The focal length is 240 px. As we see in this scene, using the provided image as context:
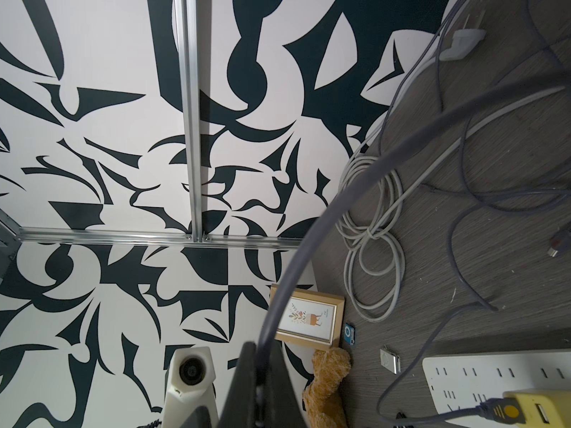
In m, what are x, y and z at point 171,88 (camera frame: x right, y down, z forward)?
(-0.214, -0.217, 0.429)

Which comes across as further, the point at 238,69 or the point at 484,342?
the point at 238,69

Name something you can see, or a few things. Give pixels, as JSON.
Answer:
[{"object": "grey cable", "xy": [307, 237]}]

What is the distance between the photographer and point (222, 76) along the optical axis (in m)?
0.430

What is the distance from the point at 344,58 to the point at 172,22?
11.45 inches

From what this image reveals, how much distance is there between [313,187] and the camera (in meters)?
0.705

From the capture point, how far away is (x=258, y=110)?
1.622 feet

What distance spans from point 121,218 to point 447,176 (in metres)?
0.808

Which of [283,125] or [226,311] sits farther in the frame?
[226,311]

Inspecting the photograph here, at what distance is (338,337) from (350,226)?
0.276m

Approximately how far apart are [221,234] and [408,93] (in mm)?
646

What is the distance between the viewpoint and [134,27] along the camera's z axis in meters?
0.350

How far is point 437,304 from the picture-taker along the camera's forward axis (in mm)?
398

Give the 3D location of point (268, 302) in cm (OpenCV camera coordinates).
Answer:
(-6.2, 27.5, 79.3)

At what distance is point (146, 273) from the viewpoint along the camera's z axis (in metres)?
0.721

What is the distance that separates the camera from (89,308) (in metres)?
0.623

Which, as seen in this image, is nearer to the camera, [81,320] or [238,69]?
[238,69]

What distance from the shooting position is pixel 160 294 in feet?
2.299
